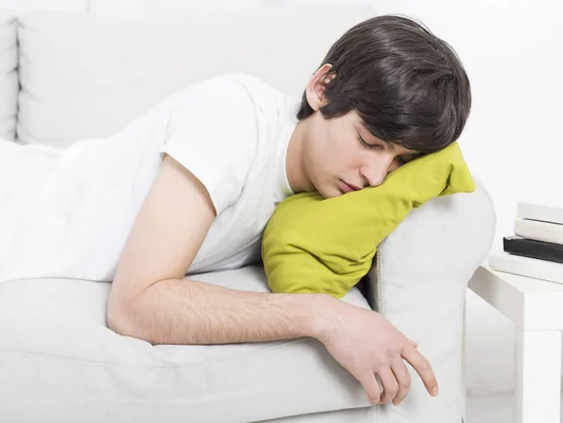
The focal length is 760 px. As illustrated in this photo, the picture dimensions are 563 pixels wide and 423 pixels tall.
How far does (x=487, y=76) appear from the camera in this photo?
7.43 ft

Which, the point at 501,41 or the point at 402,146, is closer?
the point at 402,146

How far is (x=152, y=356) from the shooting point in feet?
3.69

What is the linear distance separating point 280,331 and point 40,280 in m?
0.51

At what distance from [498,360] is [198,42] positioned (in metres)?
1.22

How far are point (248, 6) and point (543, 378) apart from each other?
1492 millimetres

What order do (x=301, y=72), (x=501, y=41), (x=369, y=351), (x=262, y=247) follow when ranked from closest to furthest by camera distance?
1. (x=369, y=351)
2. (x=262, y=247)
3. (x=301, y=72)
4. (x=501, y=41)

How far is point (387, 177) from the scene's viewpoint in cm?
129

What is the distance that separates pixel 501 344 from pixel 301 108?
114cm

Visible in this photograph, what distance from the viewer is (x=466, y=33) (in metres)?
2.26

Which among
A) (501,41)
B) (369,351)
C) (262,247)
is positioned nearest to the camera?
(369,351)

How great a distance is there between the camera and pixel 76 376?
1103 mm

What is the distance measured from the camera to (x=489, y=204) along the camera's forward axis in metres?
1.32

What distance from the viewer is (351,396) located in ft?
3.92

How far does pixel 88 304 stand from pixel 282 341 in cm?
34

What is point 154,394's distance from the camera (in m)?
1.12

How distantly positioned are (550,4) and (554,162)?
1.54ft

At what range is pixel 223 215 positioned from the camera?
4.39 ft

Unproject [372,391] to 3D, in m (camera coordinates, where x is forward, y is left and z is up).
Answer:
(1.15, -0.14, -0.27)

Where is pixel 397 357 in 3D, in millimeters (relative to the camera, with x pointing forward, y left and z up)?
(1151, -176, -222)

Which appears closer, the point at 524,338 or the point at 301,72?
the point at 524,338

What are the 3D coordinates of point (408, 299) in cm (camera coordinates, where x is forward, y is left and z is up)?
(126, -21, -15)

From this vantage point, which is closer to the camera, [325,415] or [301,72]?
[325,415]
